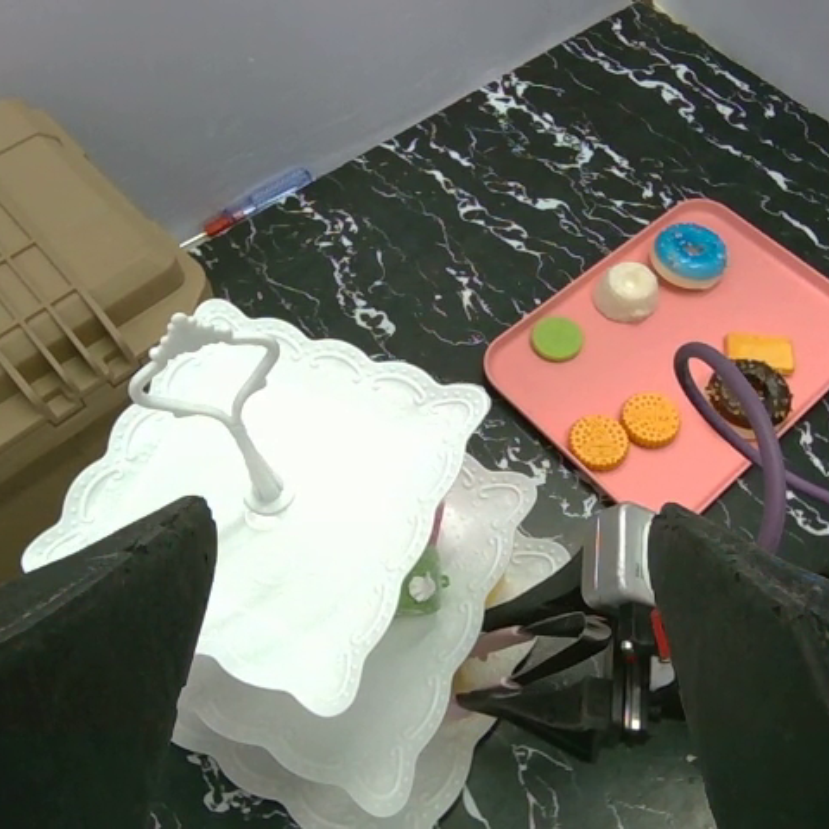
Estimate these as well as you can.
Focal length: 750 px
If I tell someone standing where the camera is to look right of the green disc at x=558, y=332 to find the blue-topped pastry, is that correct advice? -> yes
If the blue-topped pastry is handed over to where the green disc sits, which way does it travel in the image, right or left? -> left
